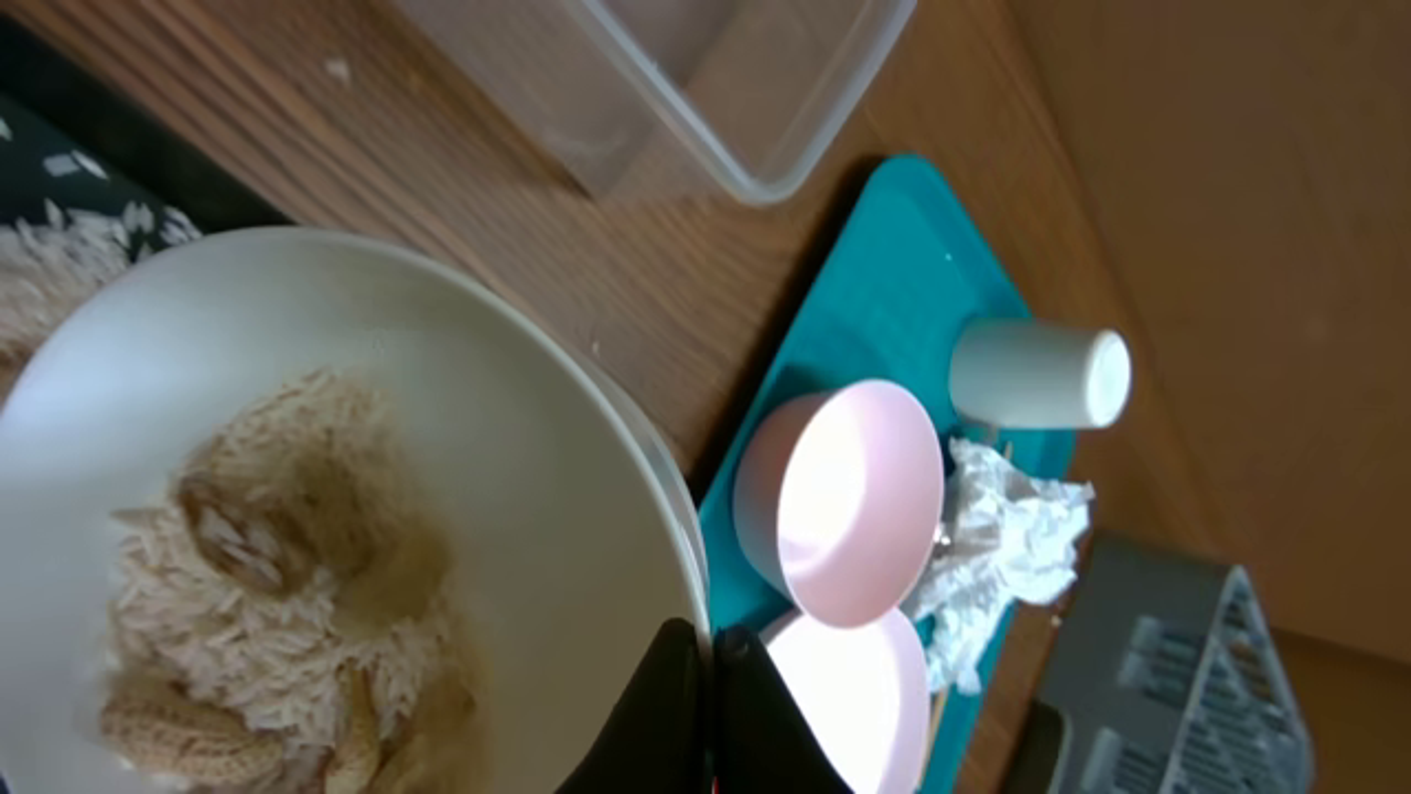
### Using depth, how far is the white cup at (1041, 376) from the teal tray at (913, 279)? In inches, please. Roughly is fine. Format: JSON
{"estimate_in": 4}

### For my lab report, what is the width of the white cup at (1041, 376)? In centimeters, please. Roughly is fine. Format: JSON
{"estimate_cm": 6}

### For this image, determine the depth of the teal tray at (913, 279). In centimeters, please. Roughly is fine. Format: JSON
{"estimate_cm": 42}

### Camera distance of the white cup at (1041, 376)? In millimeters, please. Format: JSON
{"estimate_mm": 416}

